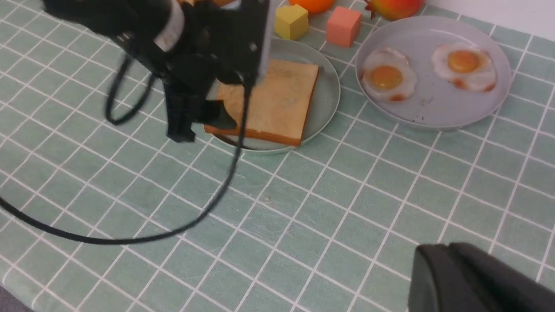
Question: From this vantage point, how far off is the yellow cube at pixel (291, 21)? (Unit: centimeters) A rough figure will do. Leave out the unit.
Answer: 63

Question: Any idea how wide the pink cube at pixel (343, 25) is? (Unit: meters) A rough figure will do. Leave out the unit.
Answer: 0.05

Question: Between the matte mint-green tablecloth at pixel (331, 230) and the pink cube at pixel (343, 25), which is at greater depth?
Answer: pink cube

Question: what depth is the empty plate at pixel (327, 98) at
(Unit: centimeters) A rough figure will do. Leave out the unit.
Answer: 59

